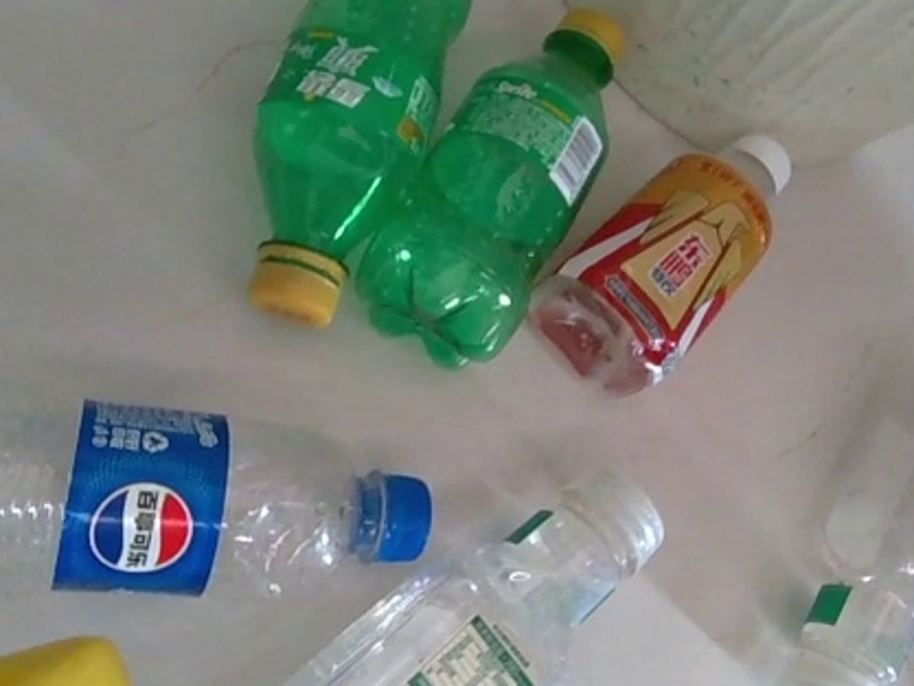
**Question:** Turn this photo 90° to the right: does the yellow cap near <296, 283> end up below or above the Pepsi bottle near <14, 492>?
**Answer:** below

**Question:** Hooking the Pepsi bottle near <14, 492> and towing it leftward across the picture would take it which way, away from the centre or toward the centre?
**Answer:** away from the centre

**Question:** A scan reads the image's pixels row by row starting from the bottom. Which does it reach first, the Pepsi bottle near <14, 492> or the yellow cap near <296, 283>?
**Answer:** the Pepsi bottle

